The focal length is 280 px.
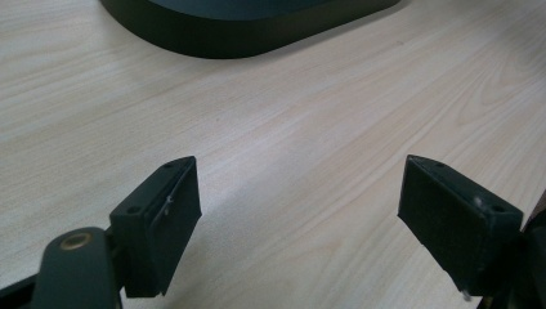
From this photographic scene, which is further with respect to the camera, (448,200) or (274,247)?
(274,247)

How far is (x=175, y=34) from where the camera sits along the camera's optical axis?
15.6cm

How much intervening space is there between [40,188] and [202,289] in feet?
0.268

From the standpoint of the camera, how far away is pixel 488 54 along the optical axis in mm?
259

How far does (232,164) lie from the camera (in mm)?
146

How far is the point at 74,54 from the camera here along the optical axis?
0.151 metres

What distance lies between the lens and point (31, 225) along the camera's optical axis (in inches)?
4.40

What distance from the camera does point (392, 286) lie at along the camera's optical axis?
136 millimetres

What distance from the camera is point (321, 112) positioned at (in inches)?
6.93

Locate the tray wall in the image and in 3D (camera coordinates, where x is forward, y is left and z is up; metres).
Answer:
(246, 39), at (0.167, 0.016, 0.069)

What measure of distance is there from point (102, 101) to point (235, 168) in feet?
0.252

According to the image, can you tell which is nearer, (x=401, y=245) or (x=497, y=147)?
(x=401, y=245)

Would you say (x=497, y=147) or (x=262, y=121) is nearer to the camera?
(x=262, y=121)

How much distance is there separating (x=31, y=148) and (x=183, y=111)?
6.9cm

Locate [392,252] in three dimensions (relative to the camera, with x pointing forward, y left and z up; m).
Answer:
(0.144, -0.062, -0.051)

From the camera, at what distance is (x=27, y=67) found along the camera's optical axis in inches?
5.56

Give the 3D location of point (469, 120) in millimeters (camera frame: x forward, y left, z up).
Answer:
(209, -148, 26)

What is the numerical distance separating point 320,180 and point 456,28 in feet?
0.755
